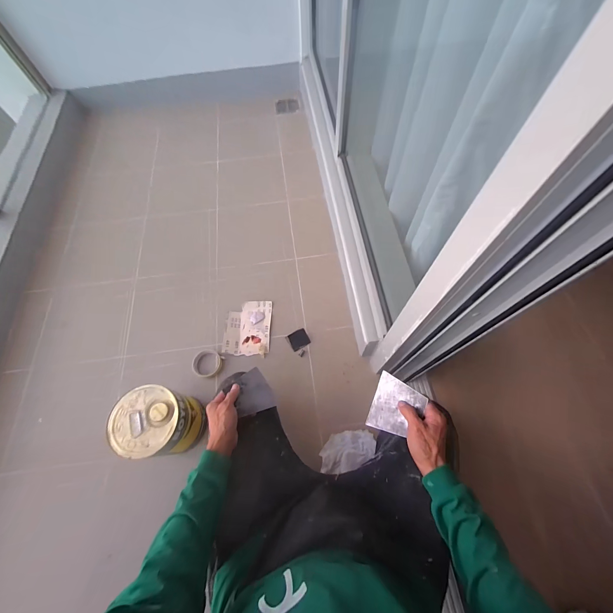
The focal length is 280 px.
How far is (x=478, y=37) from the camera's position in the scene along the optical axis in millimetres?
435

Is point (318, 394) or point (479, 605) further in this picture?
point (318, 394)

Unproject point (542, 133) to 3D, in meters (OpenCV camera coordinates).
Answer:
(0.178, -0.131, 0.212)

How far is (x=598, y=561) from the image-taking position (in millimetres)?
622

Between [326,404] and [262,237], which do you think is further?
[262,237]

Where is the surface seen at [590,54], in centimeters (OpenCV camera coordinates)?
(17.6, -15.6, 17.4)

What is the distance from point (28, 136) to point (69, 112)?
0.231 meters

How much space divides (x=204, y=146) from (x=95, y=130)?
50.1 cm

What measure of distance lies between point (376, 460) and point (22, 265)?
1244mm

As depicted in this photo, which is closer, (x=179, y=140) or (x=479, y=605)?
(x=479, y=605)

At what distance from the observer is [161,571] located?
1.203 ft

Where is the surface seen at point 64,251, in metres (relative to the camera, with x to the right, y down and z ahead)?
(-0.889, -0.201, 1.034)

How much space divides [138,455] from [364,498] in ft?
1.589

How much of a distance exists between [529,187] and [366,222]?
690 mm

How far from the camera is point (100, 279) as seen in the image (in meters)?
1.110

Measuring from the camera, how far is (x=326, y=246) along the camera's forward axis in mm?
1162

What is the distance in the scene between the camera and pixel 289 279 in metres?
1.048

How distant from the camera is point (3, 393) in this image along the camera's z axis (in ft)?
2.816

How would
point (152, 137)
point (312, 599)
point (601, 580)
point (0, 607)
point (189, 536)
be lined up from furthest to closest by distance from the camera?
point (152, 137)
point (0, 607)
point (601, 580)
point (189, 536)
point (312, 599)

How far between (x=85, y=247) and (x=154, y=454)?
2.878 feet

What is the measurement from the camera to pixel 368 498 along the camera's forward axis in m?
0.527

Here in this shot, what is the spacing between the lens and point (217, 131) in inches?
53.97

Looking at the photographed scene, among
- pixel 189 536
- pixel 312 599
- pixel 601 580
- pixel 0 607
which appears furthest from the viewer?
pixel 0 607
